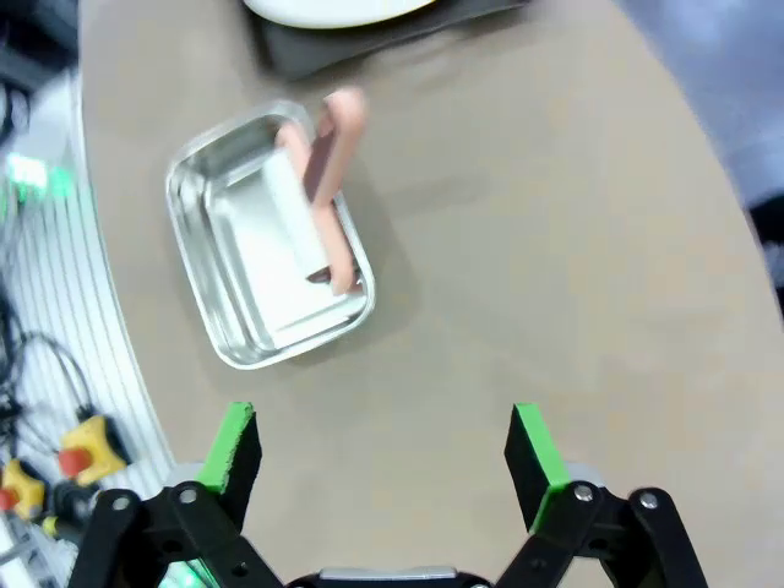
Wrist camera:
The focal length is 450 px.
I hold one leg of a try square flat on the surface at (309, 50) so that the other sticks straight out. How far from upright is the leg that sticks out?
Approximately 1°
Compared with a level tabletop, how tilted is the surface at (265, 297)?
Approximately 1°
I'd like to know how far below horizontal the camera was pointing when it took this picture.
Approximately 83°
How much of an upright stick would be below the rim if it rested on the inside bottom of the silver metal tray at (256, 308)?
Approximately 5.7 cm
